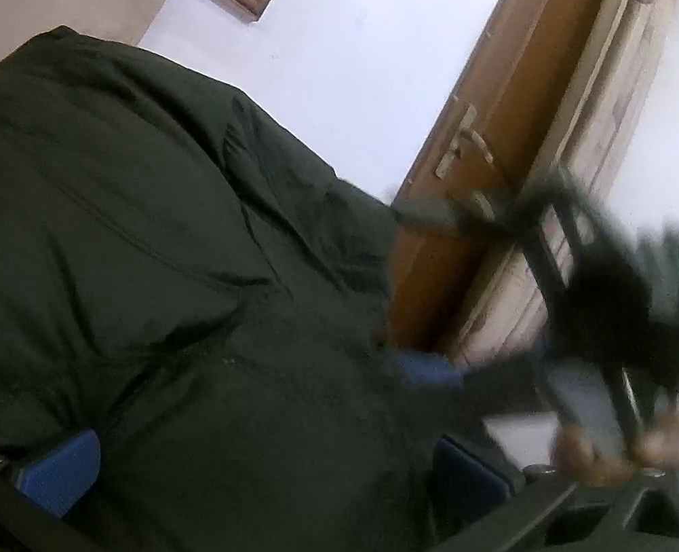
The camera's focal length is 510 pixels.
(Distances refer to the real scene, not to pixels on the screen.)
Operator: How distant is the spot at [513, 132] from the spot at [549, 288]?
Robot: 111.6 cm
Operator: What's the distance to the spot at [583, 316] from the camera position?
Robot: 20.7 cm
Operator: The spot at [513, 132] — depth?
Robot: 120.8 cm
